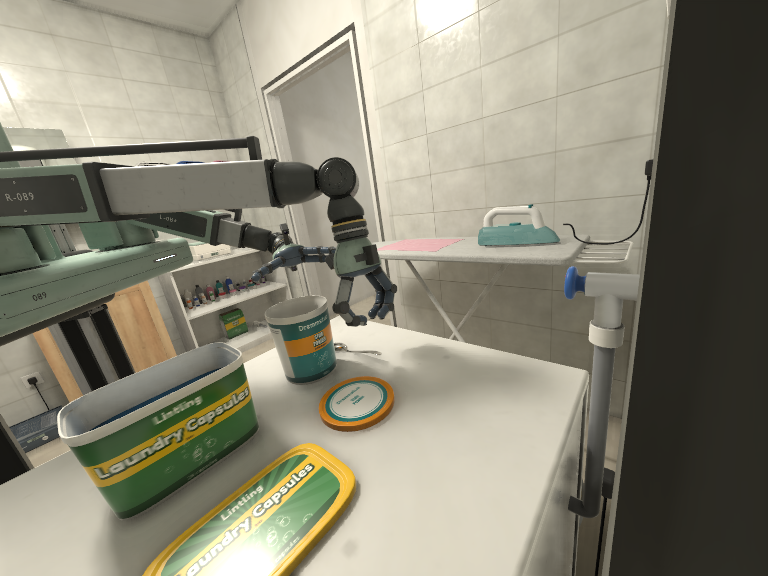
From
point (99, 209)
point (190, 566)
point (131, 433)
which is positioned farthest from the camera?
point (99, 209)

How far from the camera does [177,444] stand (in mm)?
329

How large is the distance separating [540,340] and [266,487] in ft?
4.954

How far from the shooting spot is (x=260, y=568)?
9.68 inches

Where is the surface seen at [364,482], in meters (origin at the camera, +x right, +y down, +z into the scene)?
(-0.020, 0.204, 0.315)

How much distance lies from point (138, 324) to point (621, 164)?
9.235 ft

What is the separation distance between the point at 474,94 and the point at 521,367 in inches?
53.36

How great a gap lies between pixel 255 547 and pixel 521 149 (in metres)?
1.511

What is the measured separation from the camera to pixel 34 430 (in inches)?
71.68

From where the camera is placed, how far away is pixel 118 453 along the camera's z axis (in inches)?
11.51

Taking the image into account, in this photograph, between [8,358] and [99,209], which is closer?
[99,209]

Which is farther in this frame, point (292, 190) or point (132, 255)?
point (132, 255)

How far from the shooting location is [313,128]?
111.00 inches

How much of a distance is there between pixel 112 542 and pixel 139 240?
0.785 metres

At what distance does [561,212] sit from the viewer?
1.284 meters

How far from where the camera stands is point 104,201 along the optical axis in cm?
46.4

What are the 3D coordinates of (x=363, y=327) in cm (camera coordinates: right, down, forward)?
(-4.7, 9.1, 69.3)

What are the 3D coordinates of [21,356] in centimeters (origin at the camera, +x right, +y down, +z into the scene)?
(-235.2, 44.5, 194.9)

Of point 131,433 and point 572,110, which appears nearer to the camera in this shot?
point 131,433

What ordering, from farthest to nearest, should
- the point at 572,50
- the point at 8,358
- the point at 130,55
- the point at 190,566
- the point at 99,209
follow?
1. the point at 130,55
2. the point at 8,358
3. the point at 572,50
4. the point at 99,209
5. the point at 190,566

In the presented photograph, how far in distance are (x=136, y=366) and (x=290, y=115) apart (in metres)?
2.306

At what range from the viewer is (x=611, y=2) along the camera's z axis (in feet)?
3.286

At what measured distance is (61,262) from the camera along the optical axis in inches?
24.49
